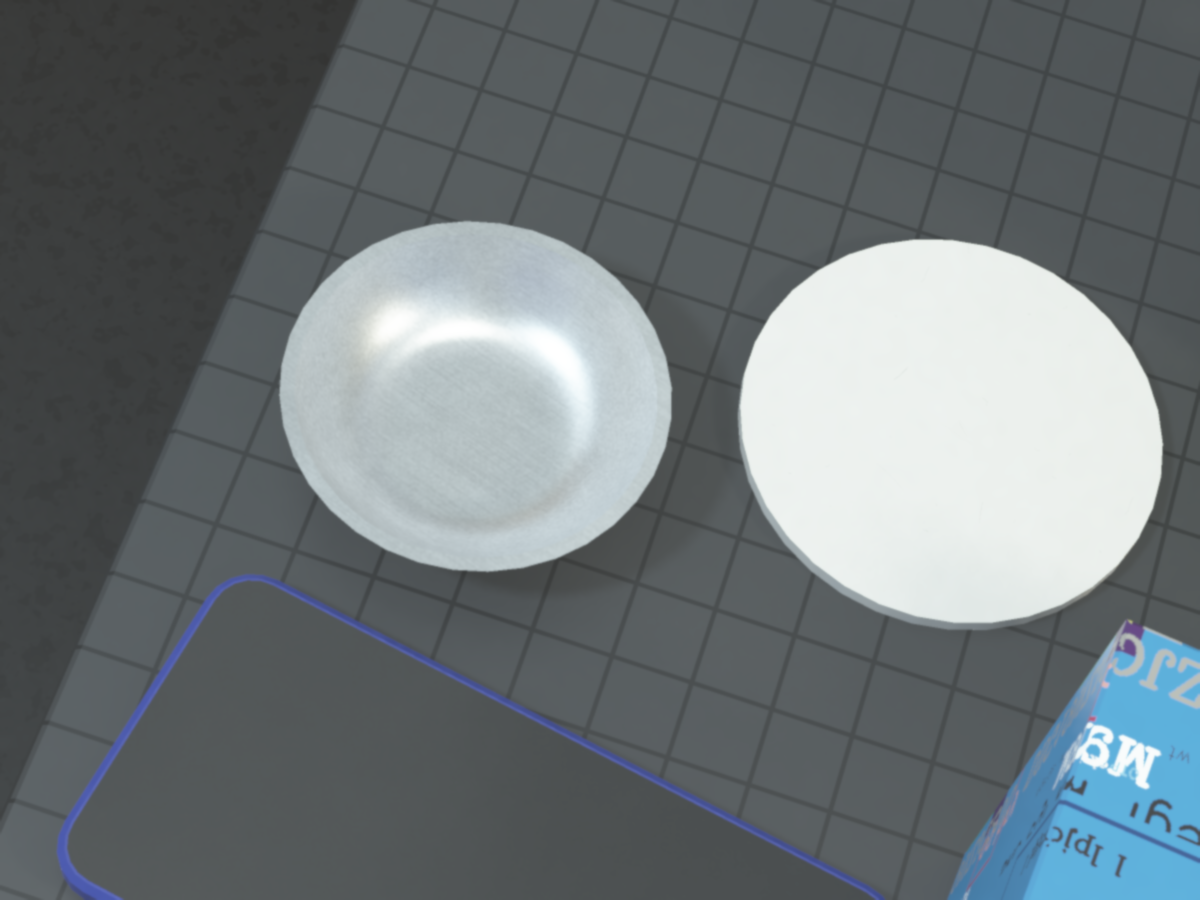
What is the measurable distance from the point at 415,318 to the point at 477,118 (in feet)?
0.189

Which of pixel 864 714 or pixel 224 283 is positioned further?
pixel 224 283

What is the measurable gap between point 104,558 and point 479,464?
662 millimetres

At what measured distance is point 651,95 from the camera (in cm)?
64.8

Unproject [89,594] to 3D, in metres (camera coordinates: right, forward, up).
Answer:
(-0.219, 1.224, -0.062)

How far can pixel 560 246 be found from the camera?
1.980 ft

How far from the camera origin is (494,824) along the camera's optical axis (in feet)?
1.836

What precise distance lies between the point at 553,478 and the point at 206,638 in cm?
8.1

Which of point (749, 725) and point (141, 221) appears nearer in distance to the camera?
point (749, 725)

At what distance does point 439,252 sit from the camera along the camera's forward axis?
604 millimetres

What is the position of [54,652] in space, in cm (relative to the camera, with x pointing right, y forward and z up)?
(-23.2, 121.0, -8.6)

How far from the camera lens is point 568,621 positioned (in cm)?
58.9

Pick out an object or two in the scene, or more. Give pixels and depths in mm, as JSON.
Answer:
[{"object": "bowl", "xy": [475, 396], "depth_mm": 605}]

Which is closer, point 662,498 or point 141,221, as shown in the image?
point 662,498

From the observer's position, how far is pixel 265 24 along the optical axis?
53.53 inches

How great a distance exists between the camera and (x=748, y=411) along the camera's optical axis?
24.01 inches

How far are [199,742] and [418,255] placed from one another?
115 millimetres

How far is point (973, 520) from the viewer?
0.604 meters
